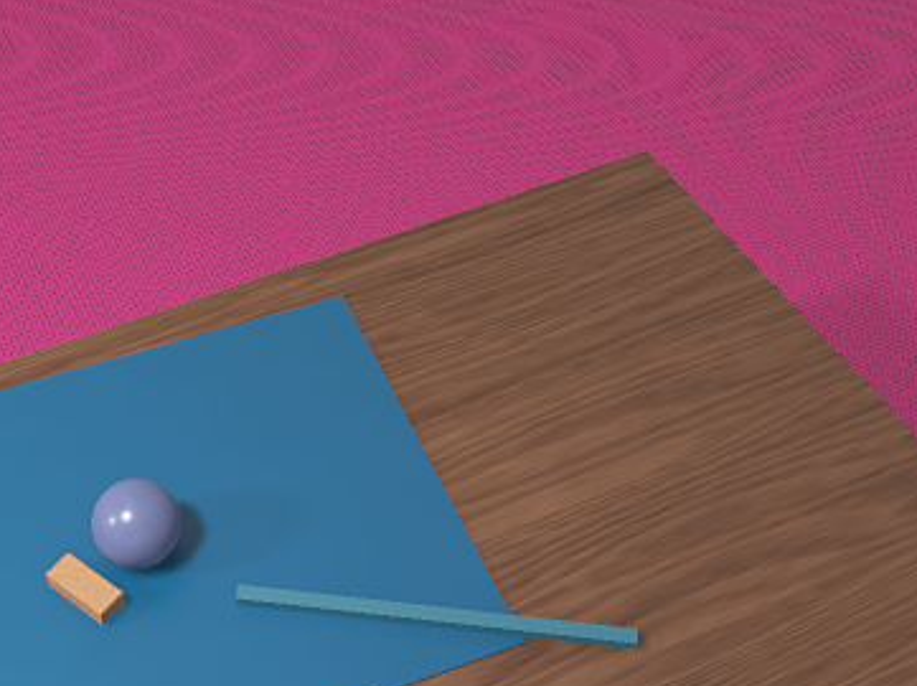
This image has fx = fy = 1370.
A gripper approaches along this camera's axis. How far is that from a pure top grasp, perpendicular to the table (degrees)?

42

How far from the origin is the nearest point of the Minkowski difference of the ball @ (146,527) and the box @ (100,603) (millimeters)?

13

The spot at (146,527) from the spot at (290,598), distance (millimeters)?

119

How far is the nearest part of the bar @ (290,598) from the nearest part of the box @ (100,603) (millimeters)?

82

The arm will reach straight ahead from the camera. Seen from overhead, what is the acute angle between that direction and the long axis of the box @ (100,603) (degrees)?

59

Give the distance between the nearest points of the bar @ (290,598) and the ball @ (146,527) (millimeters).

56

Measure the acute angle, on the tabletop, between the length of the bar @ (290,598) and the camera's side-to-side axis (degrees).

4

